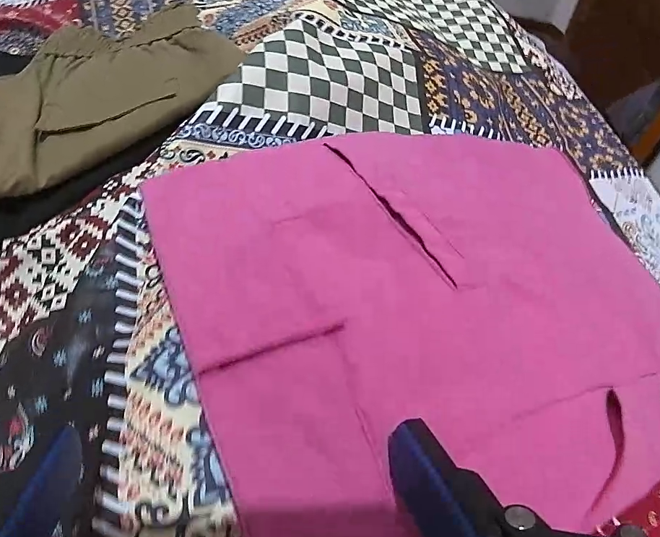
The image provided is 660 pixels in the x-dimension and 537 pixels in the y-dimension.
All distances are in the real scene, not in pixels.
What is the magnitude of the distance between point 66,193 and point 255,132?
0.501ft

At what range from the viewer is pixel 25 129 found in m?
0.28

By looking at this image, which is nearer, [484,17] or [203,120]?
[203,120]

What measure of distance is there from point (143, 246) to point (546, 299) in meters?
0.19

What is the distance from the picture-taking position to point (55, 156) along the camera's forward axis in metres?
0.28

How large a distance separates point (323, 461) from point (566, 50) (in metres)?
2.48

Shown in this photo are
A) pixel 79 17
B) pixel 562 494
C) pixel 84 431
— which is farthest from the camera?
pixel 79 17

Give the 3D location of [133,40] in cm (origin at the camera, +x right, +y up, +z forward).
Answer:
(-17.4, 22.3, 35.4)

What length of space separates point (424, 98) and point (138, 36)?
0.27m

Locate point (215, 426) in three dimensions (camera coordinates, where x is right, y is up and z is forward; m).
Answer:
(-0.033, -0.047, 0.124)

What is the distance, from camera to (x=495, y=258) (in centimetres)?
18.6

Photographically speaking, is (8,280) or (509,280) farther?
(8,280)

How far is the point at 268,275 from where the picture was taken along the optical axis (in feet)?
0.52

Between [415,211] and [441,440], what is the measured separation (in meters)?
0.10

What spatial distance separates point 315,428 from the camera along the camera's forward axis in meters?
0.12

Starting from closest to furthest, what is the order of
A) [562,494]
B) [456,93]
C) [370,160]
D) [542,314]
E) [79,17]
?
[562,494]
[542,314]
[370,160]
[456,93]
[79,17]

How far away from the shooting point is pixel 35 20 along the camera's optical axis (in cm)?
39.1

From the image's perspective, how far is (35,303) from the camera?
0.691 feet

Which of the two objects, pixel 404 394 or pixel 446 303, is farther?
pixel 446 303

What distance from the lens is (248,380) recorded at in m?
0.13

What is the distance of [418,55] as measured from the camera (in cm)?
34.3

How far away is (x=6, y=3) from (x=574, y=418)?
2.168 ft

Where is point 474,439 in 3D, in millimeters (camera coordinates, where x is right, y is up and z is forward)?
(47, -51, 126)
